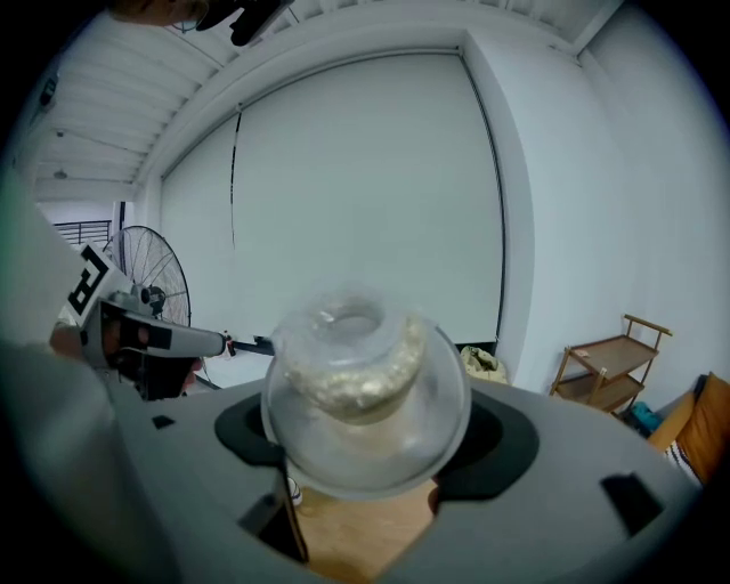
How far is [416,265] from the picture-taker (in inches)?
31.75

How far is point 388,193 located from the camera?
2.491 ft

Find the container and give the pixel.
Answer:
(365,389)

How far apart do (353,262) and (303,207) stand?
42.0 centimetres

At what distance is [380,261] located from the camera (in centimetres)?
83.9

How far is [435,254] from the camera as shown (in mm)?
778

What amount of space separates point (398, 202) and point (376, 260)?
0.303 m

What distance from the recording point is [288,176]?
0.834 metres

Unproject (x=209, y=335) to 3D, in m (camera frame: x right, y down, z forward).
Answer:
(-0.152, 0.043, 0.129)

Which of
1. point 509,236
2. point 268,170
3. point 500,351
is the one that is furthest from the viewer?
point 268,170

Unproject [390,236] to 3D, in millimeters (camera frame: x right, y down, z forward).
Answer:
(117, -267, 803)

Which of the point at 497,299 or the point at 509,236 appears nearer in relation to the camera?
the point at 509,236

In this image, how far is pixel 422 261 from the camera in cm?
79.8

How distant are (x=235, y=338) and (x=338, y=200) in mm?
1341

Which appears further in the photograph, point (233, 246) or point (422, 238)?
point (233, 246)

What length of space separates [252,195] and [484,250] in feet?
4.528

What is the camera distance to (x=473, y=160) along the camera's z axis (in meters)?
0.635

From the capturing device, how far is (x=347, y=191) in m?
0.793
